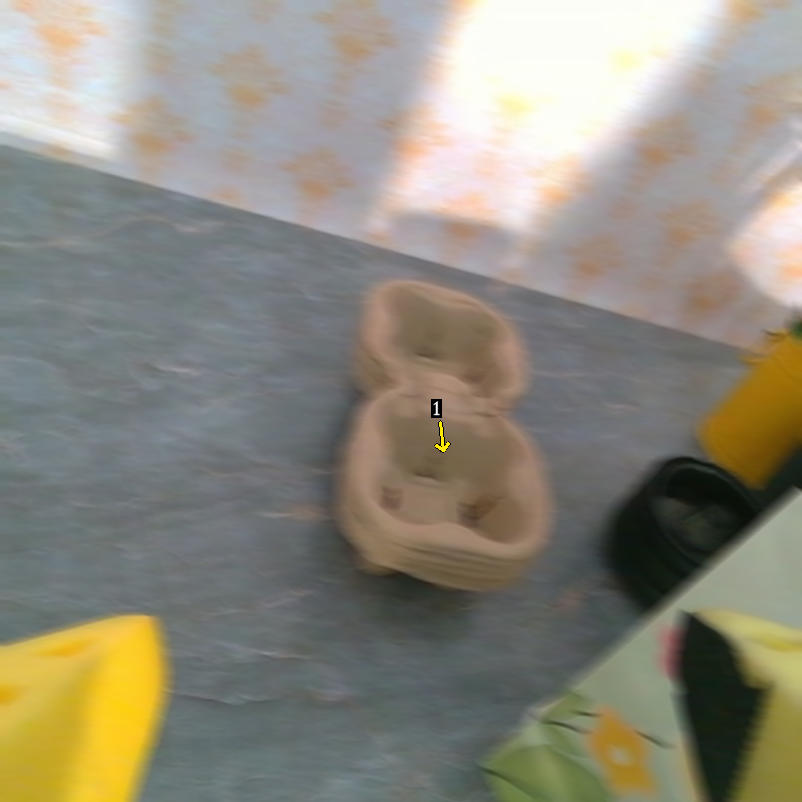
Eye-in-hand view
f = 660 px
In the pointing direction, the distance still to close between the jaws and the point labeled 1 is 25.9 centimeters.
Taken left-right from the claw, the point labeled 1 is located 1.5 centimeters right.
